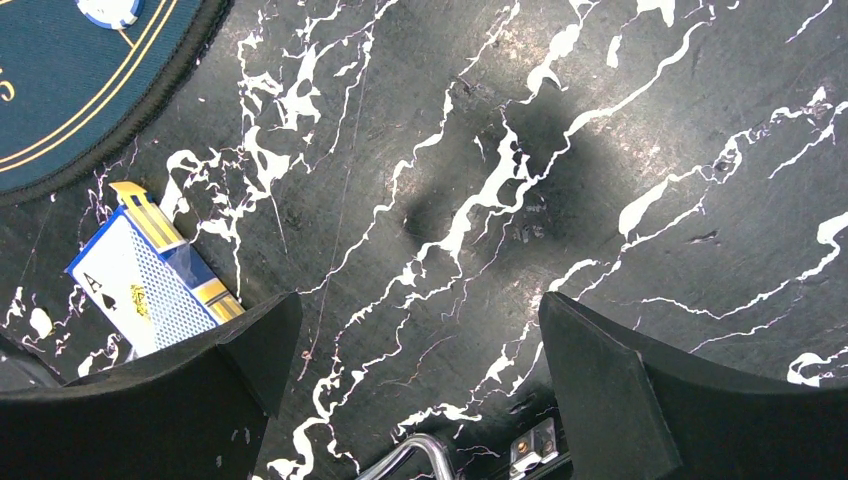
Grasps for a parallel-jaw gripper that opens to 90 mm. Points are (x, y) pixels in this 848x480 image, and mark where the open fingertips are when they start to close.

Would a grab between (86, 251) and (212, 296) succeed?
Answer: No

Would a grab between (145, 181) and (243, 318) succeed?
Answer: No

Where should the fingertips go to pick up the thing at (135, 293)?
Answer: [[96, 224], [205, 335]]

